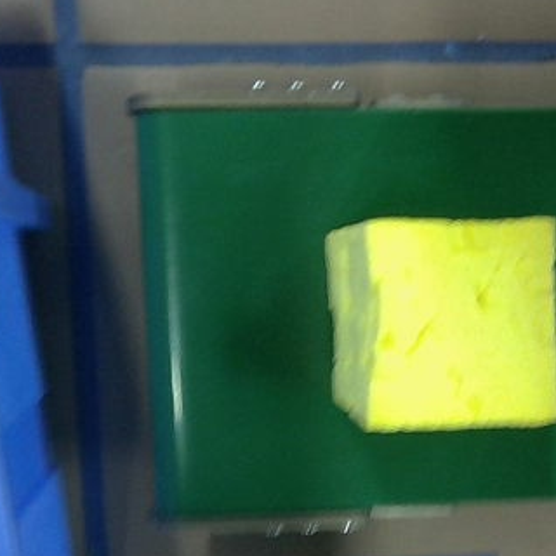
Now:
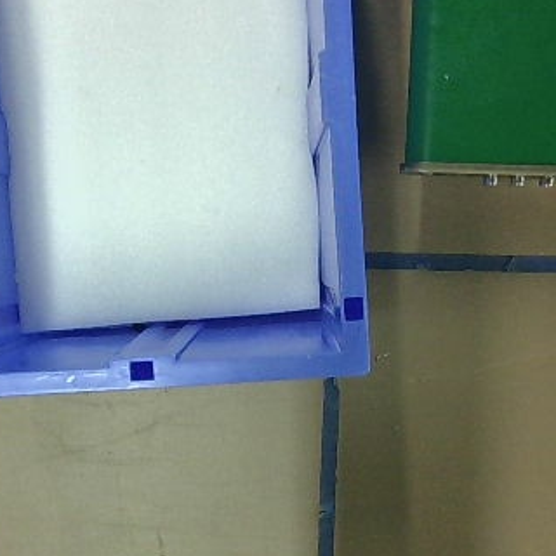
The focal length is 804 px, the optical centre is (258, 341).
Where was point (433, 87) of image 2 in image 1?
[182, 418]
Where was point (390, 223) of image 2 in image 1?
[171, 533]
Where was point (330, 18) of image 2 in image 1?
out of view
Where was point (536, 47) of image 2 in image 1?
[317, 358]
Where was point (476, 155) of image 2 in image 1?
[249, 505]
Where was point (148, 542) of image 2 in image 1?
out of view
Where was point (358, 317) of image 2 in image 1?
out of view
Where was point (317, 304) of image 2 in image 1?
out of view
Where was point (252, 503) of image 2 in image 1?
out of view
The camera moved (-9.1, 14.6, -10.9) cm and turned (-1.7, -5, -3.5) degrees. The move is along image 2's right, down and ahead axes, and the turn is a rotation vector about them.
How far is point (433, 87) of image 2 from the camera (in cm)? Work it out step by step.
Match in image 1: (182, 418)
Lens distortion: small
Corrected for the turn = (182, 418) rotated by (1.7, 5, 3.5) degrees = (249, 391)
Shift in y = 391 - 87 = 304 px
Pixels from centre = 391 - 341 = 50 px
Depth = (focal length × move down - pixels from centre × move ahead) / shift = (804 × 14.6 - 50 × (-10.9)) / 304 = (11738.4 - (-545)) / 304 = 12283.4 / 304 = 40.4 cm
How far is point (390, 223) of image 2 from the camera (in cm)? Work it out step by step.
Match in image 1: (171, 533)
Lens distortion: small
Corrected for the turn = (171, 533) rotated by (1.7, 5, 3.5) degrees = (231, 503)
Shift in y = 503 - 223 = 280 px
Pixels from centre = 503 - 341 = 162 px
Depth = (focal length × move down - pixels from centre × move ahead) / shift = (804 × 14.6 - 162 × (-10.9)) / 280 = (11738.4 - (-1765.8)) / 280 = 13504.2 / 280 = 48.2 cm
